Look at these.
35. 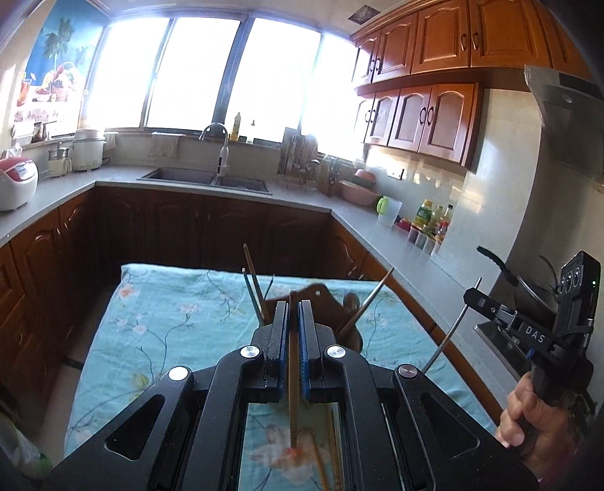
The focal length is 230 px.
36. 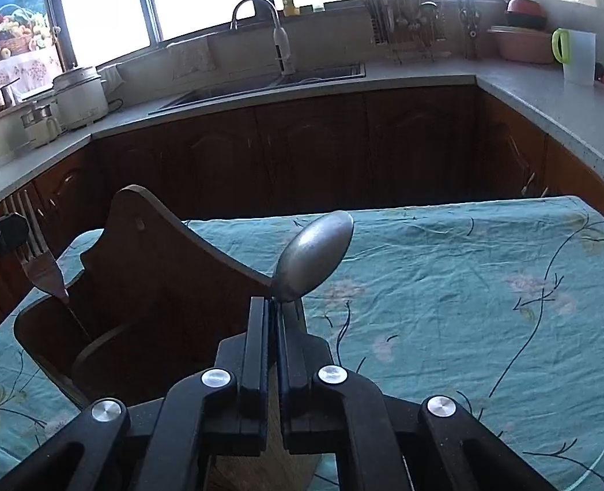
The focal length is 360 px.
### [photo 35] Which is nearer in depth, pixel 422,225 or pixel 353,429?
Pixel 353,429

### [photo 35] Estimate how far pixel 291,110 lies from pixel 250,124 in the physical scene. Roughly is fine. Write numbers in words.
Thirty-nine centimetres

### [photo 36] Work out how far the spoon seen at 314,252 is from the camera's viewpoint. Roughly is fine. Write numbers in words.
Twelve centimetres

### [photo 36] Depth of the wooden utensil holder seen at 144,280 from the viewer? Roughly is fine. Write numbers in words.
Fifteen centimetres

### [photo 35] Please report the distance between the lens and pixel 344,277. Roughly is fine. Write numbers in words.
One hundred eleven centimetres

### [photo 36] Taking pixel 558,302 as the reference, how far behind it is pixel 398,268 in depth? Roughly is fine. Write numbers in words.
Nine centimetres

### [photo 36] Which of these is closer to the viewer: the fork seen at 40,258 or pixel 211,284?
Pixel 211,284

